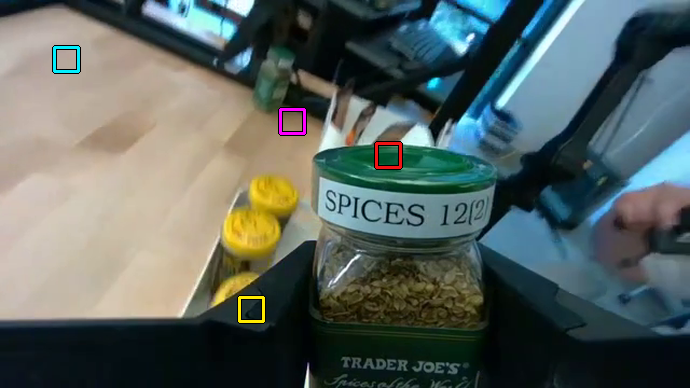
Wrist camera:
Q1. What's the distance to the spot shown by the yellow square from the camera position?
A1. 6.4 centimeters

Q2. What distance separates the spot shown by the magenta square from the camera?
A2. 65.5 centimeters

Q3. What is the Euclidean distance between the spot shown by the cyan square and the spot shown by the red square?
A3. 64.6 centimeters

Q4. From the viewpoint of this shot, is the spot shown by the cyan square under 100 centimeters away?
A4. yes

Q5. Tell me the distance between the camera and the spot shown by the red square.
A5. 9.2 centimeters

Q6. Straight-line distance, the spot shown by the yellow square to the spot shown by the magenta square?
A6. 61.9 centimeters

